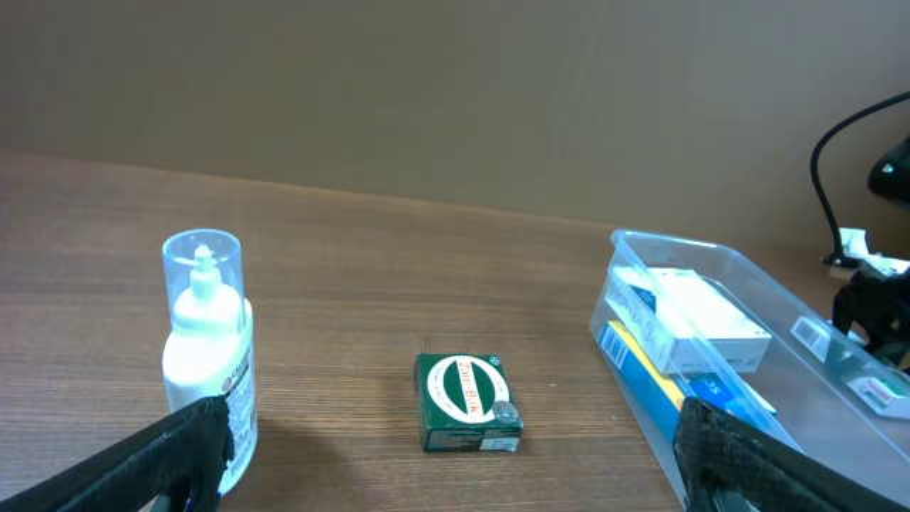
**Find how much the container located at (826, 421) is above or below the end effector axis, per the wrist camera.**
down 7.0 inches

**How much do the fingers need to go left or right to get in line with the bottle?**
left 4.1 inches

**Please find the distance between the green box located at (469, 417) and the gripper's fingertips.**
8.0 inches

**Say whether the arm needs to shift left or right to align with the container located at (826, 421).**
right

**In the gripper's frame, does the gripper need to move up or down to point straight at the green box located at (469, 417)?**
down

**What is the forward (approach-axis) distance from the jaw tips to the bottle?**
3.4 inches

